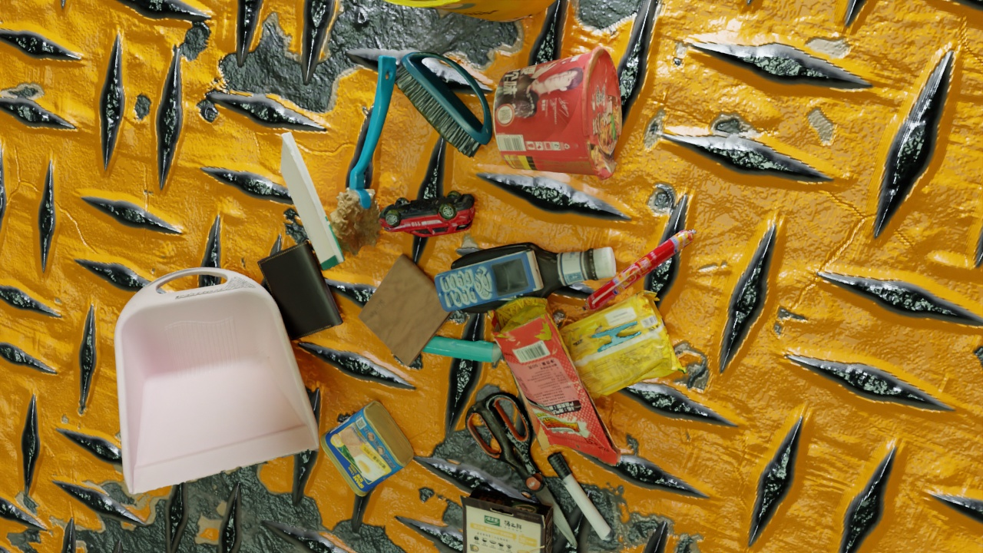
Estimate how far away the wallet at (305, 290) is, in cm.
96.1
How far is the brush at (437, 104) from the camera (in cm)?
82.9
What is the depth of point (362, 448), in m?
0.929
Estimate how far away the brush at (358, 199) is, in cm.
84.7
